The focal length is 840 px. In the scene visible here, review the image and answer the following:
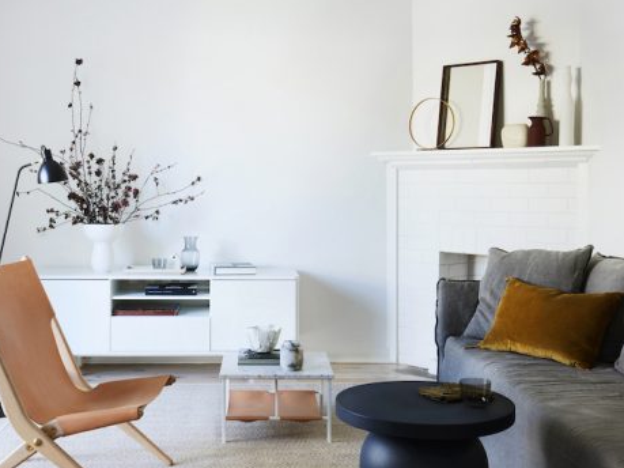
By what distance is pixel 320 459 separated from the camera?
352 centimetres

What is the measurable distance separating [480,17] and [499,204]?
114 cm

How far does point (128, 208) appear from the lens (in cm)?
527

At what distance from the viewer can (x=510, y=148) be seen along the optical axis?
471cm

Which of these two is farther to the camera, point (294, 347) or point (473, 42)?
point (473, 42)

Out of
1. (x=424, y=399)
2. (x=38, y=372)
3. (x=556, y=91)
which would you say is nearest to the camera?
(x=424, y=399)

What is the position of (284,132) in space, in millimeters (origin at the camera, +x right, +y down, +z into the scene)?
(-173, -641, 5298)

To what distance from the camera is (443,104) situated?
5112 millimetres

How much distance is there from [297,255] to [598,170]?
1875 millimetres

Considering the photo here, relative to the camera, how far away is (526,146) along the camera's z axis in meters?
4.78

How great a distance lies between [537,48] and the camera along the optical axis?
4.86 metres

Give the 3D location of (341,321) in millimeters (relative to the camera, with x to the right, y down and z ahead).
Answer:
(188, 557, 5388)

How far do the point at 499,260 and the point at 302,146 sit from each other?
1.72 meters

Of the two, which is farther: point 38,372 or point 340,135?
point 340,135

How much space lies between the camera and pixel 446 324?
4118mm

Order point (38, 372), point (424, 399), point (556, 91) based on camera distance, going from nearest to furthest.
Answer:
point (424, 399), point (38, 372), point (556, 91)

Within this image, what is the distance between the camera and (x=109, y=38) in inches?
204

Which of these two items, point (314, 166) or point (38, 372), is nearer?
point (38, 372)

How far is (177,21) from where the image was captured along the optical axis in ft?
17.1

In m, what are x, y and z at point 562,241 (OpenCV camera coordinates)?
(1.37, 0.04, 4.71)

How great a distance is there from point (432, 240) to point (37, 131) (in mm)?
2546

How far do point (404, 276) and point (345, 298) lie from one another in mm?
420

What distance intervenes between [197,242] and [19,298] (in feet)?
6.50
